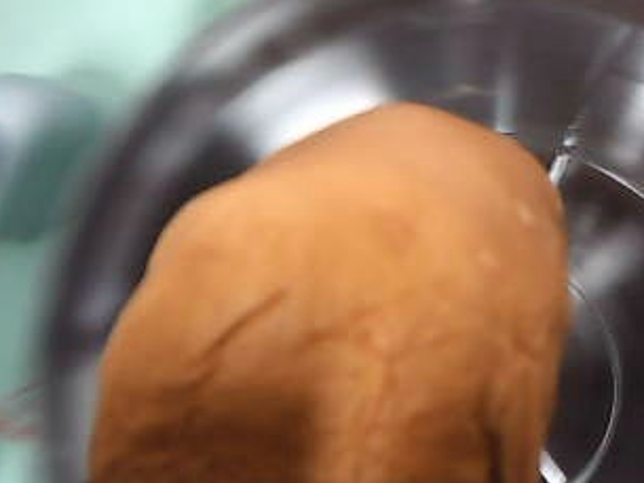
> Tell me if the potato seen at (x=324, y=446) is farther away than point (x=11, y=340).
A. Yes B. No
B
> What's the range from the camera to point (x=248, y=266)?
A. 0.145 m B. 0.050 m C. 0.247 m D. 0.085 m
D
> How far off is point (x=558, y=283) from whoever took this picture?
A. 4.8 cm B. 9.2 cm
B
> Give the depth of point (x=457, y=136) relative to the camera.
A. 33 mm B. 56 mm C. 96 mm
C
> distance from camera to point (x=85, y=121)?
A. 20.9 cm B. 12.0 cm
A
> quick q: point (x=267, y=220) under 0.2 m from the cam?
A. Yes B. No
A
